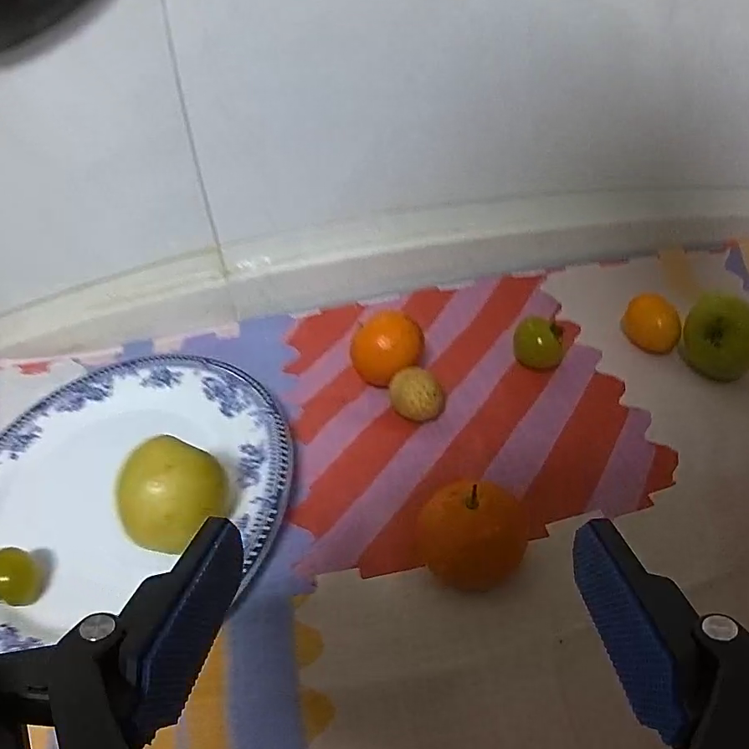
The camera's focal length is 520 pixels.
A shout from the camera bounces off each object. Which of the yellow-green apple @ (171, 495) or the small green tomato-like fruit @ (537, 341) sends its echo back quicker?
The yellow-green apple
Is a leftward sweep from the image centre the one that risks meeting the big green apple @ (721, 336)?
No
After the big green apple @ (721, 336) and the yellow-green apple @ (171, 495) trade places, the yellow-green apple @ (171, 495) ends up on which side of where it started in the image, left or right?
Right
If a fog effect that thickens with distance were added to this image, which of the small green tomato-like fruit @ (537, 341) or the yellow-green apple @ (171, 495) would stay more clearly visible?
The yellow-green apple
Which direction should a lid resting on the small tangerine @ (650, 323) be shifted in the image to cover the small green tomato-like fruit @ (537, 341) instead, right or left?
Left
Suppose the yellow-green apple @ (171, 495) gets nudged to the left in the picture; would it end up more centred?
No
